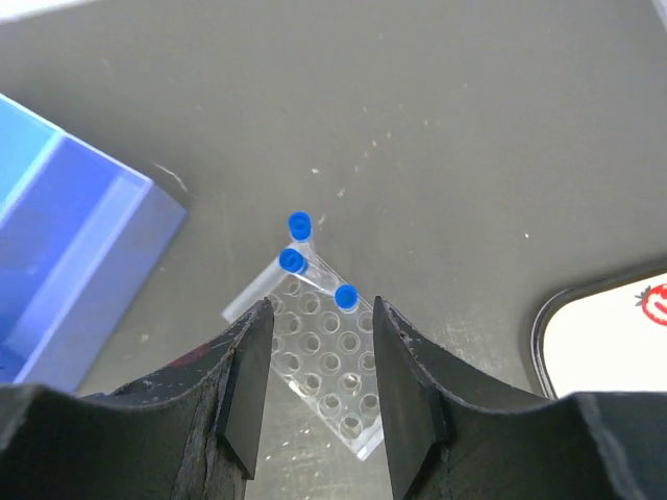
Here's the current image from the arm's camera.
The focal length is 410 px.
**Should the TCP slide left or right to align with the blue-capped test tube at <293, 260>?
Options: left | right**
left

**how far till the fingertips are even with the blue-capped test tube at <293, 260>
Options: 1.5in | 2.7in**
2.7in

